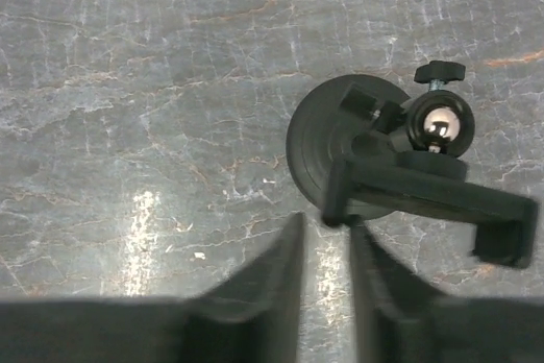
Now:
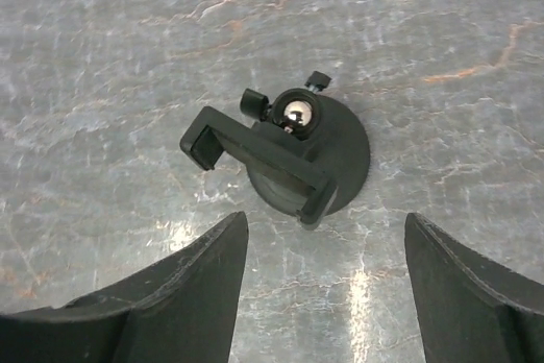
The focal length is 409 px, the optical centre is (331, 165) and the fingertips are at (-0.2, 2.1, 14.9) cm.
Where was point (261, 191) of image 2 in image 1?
[305, 188]
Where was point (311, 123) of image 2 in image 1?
[458, 136]
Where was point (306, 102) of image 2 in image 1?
[450, 109]
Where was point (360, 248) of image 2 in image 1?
[413, 253]
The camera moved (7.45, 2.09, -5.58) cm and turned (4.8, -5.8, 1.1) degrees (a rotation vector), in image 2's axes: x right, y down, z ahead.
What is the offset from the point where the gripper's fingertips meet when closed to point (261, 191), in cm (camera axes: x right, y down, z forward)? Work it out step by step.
In image 1: (305, 188)
Lens distortion: small
Without the rotation = (305, 188) rotated by (-4.8, 5.8, -1.1) degrees = (347, 223)
Parallax in x = 347 - 261 = 86 px
Pixels from centre = 347 - 331 = 16 px
Depth = (focal length · move right - pixels from centre · move ahead) / parallax = (409 · 7.45 - 16 · (-5.58)) / 86 = (3047.05 - (-89.28)) / 86 = 3136.33 / 86 = 36.5 cm
Right of the camera = (x - centre x) · depth / focal length = (261 - 331) · 36.5 / 409 = -6.2 cm
Down from the camera = (y - centre y) · depth / focal length = (191 - 165) · 36.5 / 409 = 2.3 cm
Offset = (right, down, depth) - fingertips = (-6.2, 2.3, 36.5) - (-0.2, 2.1, 14.9) = (-6.0, 0.2, 21.6) cm
Would closing now pinch that exact spot? no
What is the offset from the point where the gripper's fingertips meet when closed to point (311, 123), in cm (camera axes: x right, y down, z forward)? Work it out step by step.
In image 1: (458, 136)
Lens distortion: small
Without the rotation = (458, 136) rotated by (-4.8, 5.8, -1.1) degrees = (504, 167)
Parallax in x = 504 - 311 = 193 px
Pixels from centre = 504 - 331 = 173 px
Depth = (focal length · move right - pixels from centre · move ahead) / parallax = (409 · 7.45 - 173 · (-5.58)) / 193 = (3047.05 - (-965.34)) / 193 = 4012.39 / 193 = 20.8 cm
Right of the camera = (x - centre x) · depth / focal length = (311 - 331) · 20.8 / 409 = -1.0 cm
Down from the camera = (y - centre y) · depth / focal length = (123 - 165) · 20.8 / 409 = -2.1 cm
Offset = (right, down, depth) - fingertips = (-1.0, -2.1, 20.8) - (-0.2, 2.1, 14.9) = (-0.8, -4.2, 5.9) cm
Would closing now pinch that exact spot? no
